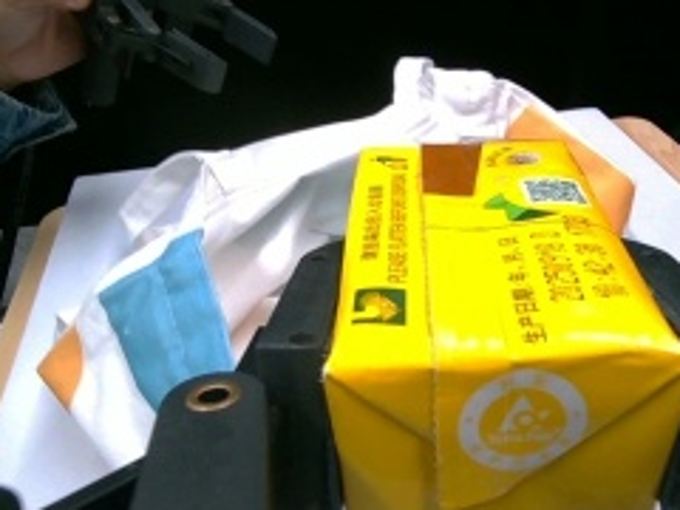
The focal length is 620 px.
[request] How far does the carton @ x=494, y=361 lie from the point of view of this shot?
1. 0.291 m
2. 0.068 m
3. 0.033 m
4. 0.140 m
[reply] 2. 0.068 m
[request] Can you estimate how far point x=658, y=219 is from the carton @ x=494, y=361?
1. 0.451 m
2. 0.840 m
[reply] 1. 0.451 m
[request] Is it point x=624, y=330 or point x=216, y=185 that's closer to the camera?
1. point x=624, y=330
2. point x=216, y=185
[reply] 1. point x=624, y=330
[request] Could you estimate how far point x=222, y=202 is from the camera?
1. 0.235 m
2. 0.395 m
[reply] 2. 0.395 m
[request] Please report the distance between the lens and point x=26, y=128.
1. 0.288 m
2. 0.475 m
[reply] 2. 0.475 m
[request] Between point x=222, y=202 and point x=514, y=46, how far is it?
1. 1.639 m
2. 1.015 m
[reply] 2. 1.015 m
